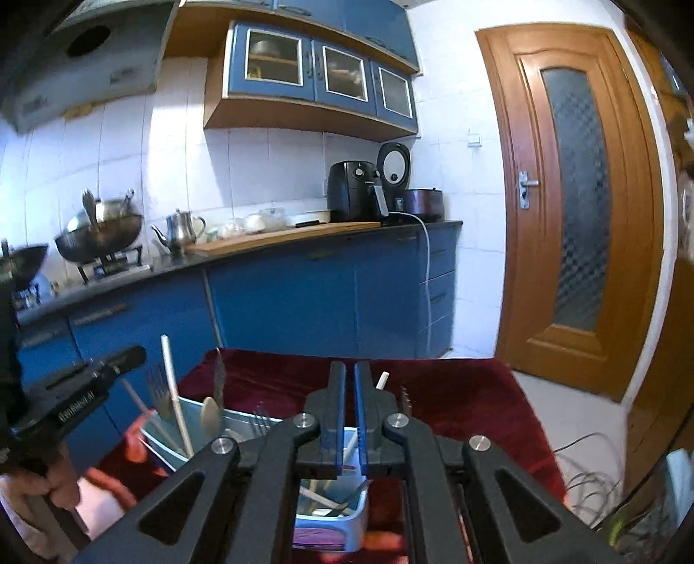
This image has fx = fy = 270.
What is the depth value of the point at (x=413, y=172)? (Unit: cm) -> roughly 141.0 cm
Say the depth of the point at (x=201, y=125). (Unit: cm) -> roughly 82.2 cm
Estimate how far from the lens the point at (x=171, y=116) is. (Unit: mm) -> roughly 720 mm
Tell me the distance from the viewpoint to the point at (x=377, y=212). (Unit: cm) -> roughly 109.5 cm
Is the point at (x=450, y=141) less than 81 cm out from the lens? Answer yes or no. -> no
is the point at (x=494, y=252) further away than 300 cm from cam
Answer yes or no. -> no
